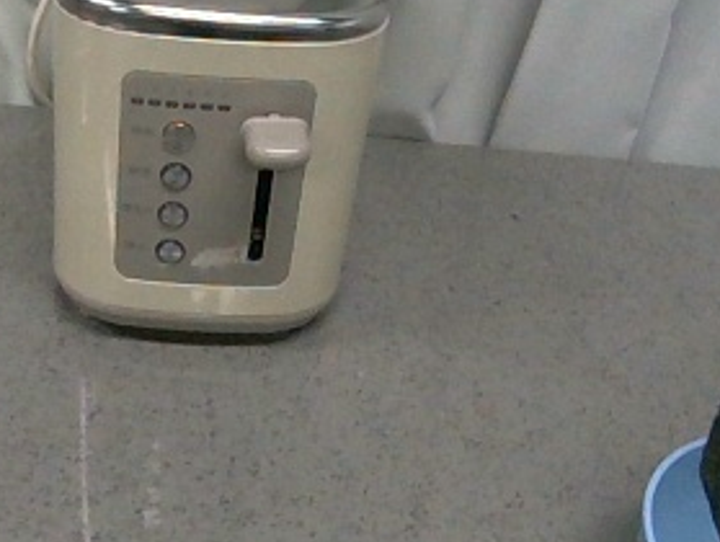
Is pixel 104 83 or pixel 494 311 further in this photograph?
pixel 494 311

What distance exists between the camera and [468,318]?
0.585 m

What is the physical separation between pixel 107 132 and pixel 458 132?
363mm

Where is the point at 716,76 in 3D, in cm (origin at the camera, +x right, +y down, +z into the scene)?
(23.6, -13.2, 74.1)

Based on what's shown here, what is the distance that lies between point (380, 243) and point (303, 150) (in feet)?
0.663

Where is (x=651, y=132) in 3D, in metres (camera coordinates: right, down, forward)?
(0.202, -0.098, 0.770)

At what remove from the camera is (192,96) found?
0.435 m

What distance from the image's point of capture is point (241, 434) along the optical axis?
478 millimetres

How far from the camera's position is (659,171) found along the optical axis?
77.1 centimetres

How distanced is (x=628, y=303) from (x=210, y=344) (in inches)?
9.75

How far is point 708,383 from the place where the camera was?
574mm

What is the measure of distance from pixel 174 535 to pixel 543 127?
439 millimetres

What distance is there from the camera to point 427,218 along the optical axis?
26.37 inches

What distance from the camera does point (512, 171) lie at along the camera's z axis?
736 mm

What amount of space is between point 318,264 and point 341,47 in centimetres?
11.7

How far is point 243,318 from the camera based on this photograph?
1.685 ft

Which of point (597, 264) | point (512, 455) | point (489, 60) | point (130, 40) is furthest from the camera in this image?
point (489, 60)

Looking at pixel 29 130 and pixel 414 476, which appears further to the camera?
pixel 29 130

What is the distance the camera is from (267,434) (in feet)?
1.578

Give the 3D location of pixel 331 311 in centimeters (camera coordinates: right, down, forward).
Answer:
(-1.7, 2.2, 57.0)

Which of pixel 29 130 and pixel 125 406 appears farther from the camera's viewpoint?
pixel 29 130

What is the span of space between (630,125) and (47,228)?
41.1 cm

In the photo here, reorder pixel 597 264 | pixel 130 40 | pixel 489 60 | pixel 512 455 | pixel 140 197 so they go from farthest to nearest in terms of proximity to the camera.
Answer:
pixel 489 60
pixel 597 264
pixel 512 455
pixel 140 197
pixel 130 40
